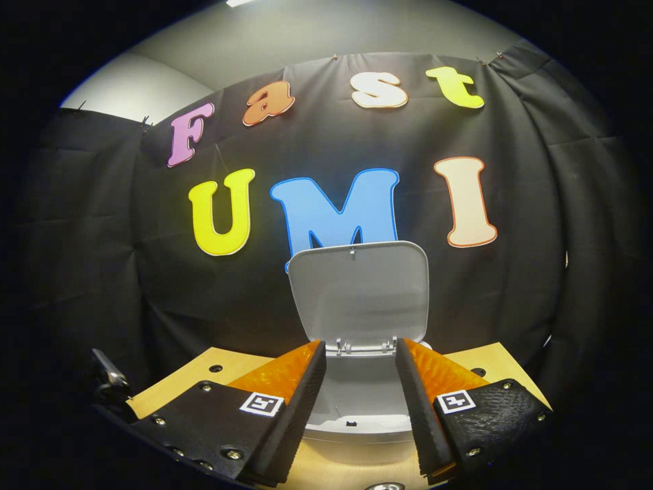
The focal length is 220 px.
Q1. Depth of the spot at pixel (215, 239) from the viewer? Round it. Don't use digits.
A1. sixty-four centimetres

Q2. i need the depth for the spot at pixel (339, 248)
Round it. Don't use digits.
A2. twenty-seven centimetres

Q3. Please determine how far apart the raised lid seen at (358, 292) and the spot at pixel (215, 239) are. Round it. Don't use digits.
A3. fifty-five centimetres

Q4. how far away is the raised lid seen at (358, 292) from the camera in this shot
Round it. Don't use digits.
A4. twenty-eight centimetres

